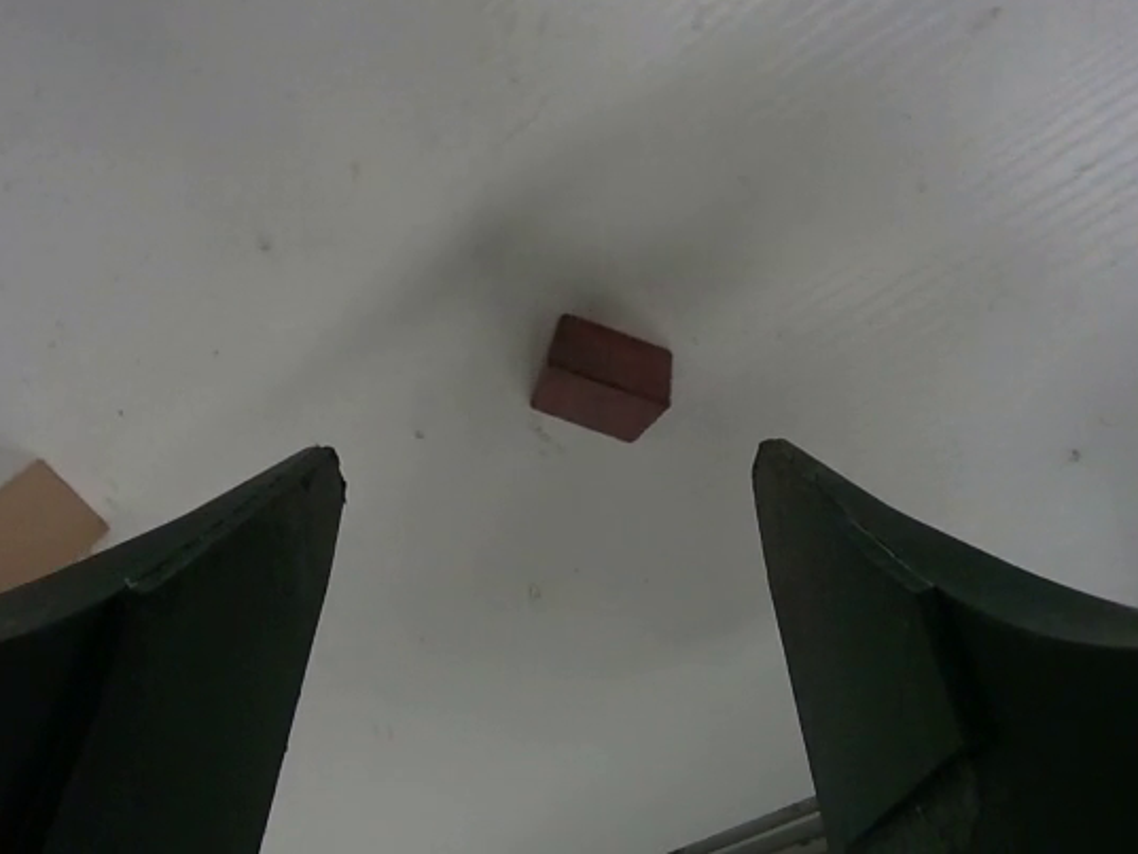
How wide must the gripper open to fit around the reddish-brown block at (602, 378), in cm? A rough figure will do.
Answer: 3 cm, roughly.
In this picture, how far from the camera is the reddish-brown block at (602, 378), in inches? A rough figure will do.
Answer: Estimated at 8 in.
